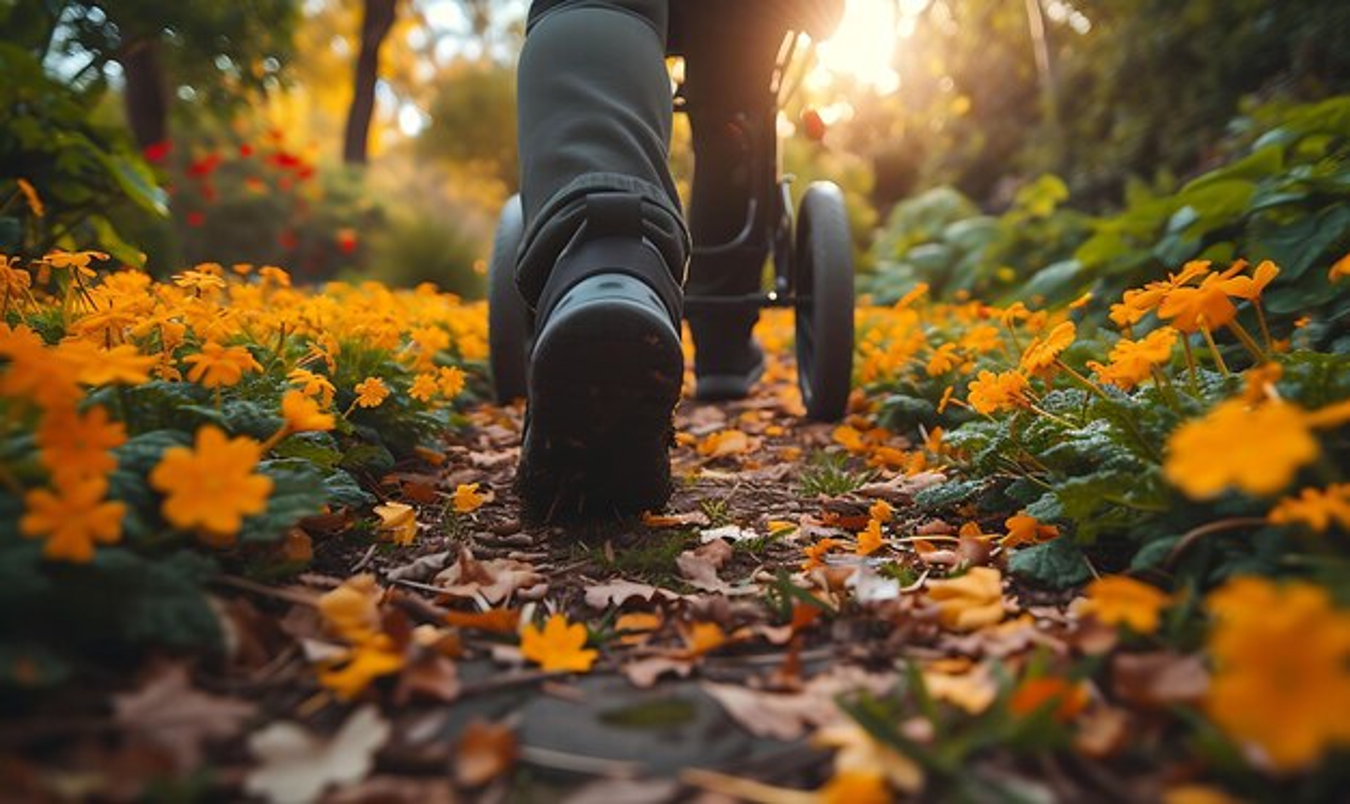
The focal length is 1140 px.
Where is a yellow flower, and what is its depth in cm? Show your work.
Position in the image: (1238, 449)
Endpoints: (1163, 464), (1312, 436)
Size in pixels = √((1312 - 1163)² + (464 - 436)²) = 152 px
Physical size ≈ 5.8 cm
Depth = focal length · physical size / size in pixels = 1140 · 5.8 / 152 = 43.5 cm
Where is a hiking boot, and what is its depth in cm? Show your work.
Position in the image: (602, 384)
Endpoints: (585, 516), (622, 238)
Size in pixels = √((622 - 585)² + (516 - 238)²) = 280 px
Physical size ≈ 17.6 cm
Depth = focal length · physical size / size in pixels = 1140 · 17.6 / 280 = 71.7 cm
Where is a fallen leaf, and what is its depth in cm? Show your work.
Position in the image: (180, 714)
Endpoints: (113, 705), (240, 725)
Size in pixels = √((240 - 113)² + (725 - 705)²) = 129 px
Physical size ≈ 5.4 cm
Depth = focal length · physical size / size in pixels = 1140 · 5.4 / 129 = 47.7 cm
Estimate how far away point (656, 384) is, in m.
0.702
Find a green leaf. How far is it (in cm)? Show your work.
Position in the image: (285, 498)
Endpoints: (253, 539), (313, 466)
Size in pixels = √((313 - 253)² + (539 - 466)²) = 94 px
Physical size ≈ 5.0 cm
Depth = focal length · physical size / size in pixels = 1140 · 5.0 / 94 = 60.6 cm
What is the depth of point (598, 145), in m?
0.756
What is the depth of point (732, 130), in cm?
128.1
